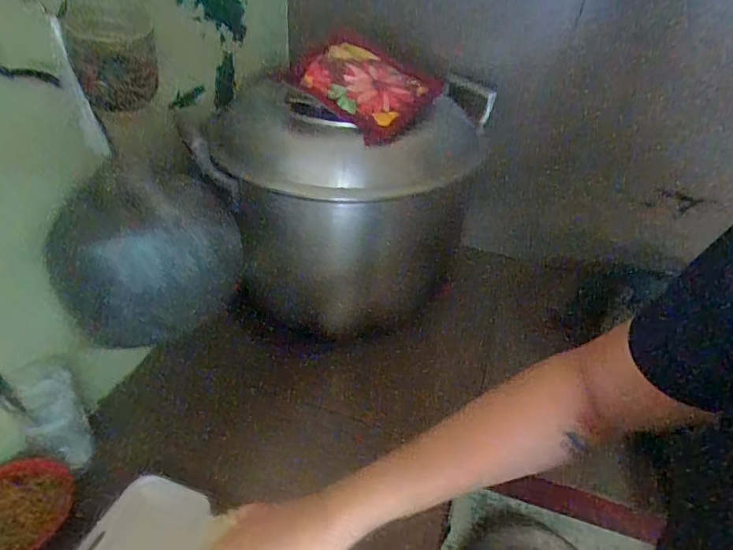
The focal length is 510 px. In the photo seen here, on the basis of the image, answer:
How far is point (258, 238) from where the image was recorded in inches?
26.40

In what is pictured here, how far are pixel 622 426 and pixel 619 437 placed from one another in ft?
0.033

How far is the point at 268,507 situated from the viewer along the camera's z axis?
39.5cm

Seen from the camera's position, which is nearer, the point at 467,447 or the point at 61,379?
the point at 467,447

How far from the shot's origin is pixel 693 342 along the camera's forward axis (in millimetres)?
327

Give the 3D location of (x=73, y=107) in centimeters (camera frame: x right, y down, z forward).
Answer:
(-29.8, -17.0, 51.7)

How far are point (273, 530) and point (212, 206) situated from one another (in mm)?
398

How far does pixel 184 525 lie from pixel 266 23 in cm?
73.4

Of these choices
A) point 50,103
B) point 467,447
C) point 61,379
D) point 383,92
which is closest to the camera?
point 467,447

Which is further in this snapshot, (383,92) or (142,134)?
(383,92)

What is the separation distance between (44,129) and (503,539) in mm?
1198

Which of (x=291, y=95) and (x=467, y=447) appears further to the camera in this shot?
(x=291, y=95)

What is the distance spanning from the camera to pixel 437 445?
0.389 metres

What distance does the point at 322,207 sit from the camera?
0.624 meters

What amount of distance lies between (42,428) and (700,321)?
660mm

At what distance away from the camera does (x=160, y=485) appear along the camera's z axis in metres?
0.609

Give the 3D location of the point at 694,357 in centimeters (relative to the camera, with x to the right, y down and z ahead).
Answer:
(21.4, 5.4, 33.2)

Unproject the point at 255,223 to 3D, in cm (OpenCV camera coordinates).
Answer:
(-14.3, -6.7, 65.7)

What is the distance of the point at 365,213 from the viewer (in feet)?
2.043

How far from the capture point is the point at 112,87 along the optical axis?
51.2 centimetres

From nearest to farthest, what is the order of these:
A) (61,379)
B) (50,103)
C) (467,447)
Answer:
(467,447) → (50,103) → (61,379)

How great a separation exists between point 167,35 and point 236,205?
0.283 metres

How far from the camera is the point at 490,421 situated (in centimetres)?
39.5
